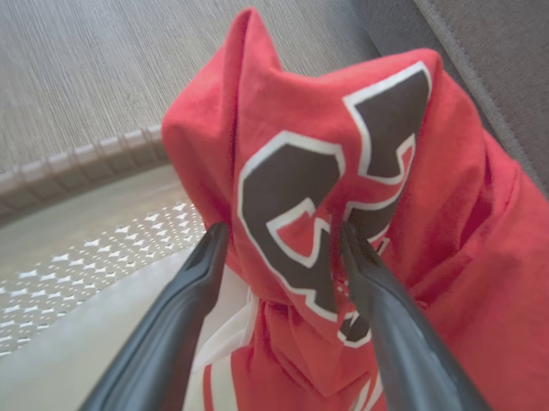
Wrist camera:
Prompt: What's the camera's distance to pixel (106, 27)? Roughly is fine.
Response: about 27 cm

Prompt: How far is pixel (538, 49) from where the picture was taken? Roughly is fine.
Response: about 15 cm

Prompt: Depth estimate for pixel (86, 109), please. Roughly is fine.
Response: about 25 cm

